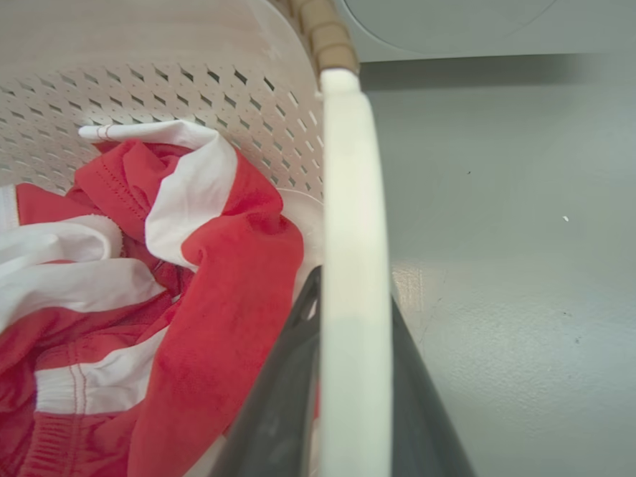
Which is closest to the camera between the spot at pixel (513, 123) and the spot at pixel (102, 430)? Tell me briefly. I'd say the spot at pixel (102, 430).
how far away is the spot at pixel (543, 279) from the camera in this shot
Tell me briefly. Close to 17.6 cm.
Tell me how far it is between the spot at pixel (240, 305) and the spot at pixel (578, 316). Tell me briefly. 16.9 cm or so.
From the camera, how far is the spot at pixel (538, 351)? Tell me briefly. Its depth is about 16.7 cm.
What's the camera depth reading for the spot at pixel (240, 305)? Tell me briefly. Around 15.8 cm.
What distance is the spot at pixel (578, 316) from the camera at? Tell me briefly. Somewhere near 16.6 cm.
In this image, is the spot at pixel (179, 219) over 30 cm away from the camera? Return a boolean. false
